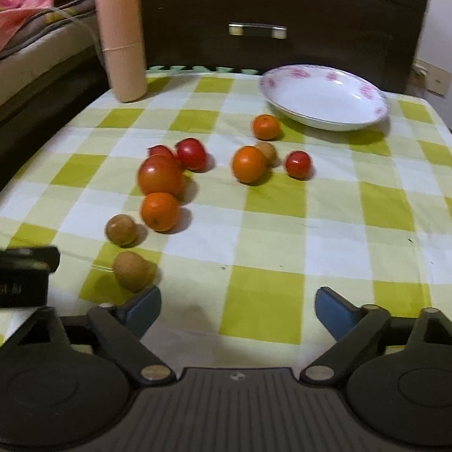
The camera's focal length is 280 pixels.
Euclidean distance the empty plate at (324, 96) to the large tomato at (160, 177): 29 cm
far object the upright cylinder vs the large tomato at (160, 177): The upright cylinder
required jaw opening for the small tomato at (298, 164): 3 cm
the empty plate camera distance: 38 cm
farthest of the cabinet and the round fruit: The cabinet
